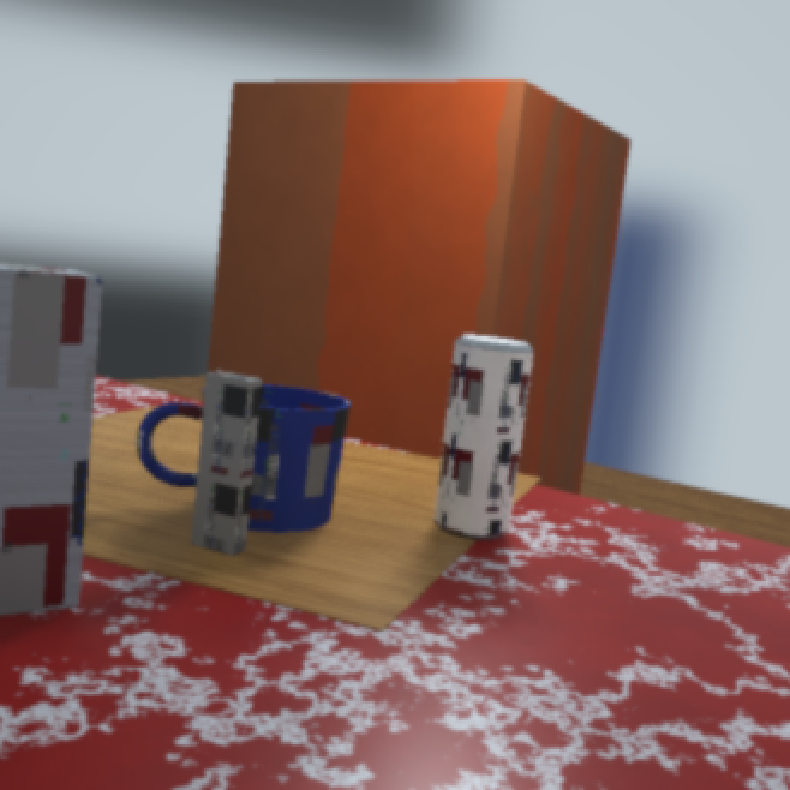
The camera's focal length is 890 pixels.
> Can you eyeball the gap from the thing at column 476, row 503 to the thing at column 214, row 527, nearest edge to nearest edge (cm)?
14.3cm
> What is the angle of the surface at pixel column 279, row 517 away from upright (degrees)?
4 deg
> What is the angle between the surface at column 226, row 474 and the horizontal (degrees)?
89 deg
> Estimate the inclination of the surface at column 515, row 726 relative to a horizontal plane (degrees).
0 deg
